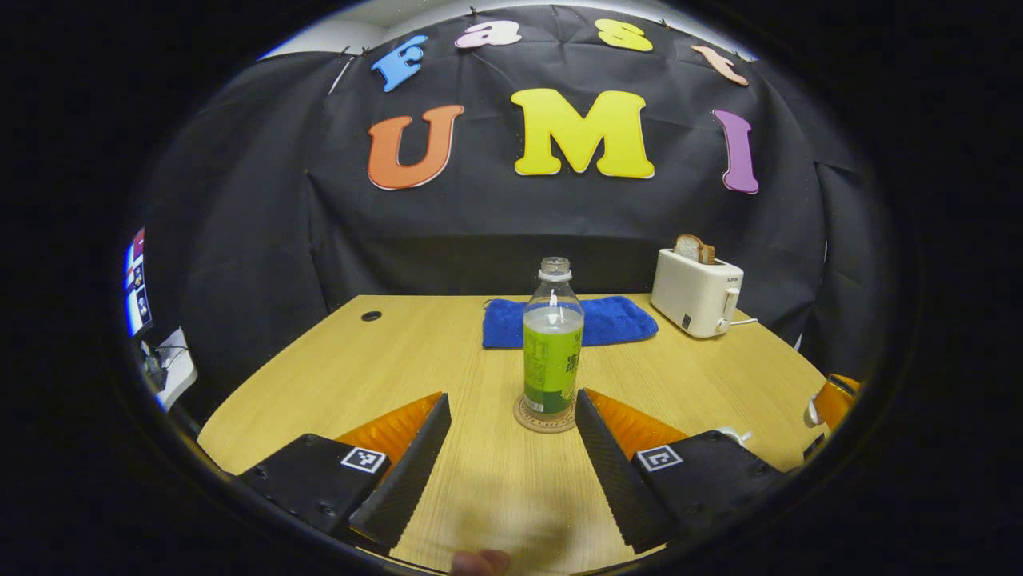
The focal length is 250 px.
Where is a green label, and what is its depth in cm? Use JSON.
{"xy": [552, 349], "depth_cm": 21.2}
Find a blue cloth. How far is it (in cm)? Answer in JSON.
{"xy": [619, 322], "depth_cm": 44.9}
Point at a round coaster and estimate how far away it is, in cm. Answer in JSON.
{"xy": [548, 425], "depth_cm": 24.8}
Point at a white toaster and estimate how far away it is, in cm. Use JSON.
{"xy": [694, 297], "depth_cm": 39.6}
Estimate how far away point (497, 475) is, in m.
0.18
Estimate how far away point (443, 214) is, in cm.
59.4
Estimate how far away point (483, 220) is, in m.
0.59
